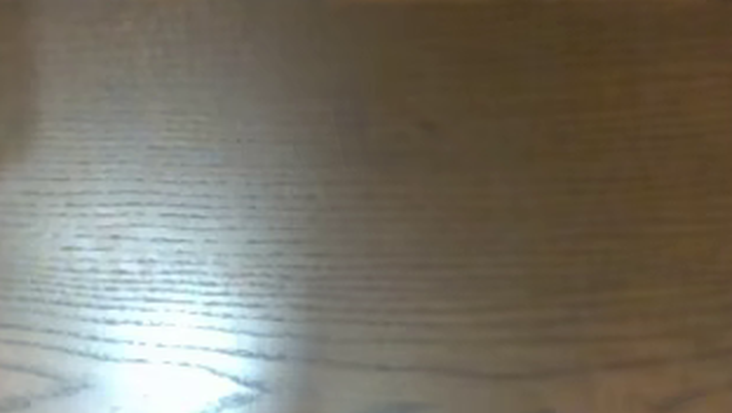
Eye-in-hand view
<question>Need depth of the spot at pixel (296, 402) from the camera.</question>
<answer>roughly 0.359 m</answer>
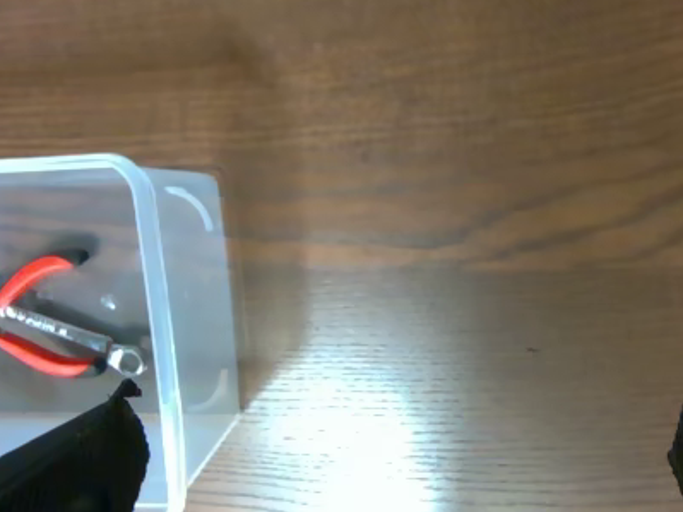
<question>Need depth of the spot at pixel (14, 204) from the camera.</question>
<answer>roughly 0.387 m</answer>
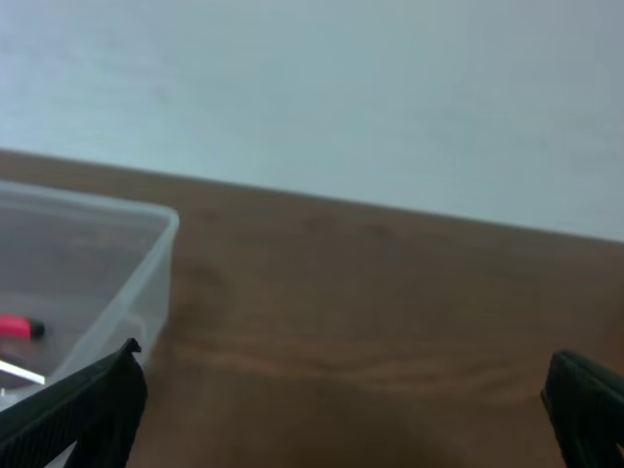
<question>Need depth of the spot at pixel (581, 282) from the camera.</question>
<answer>roughly 0.519 m</answer>
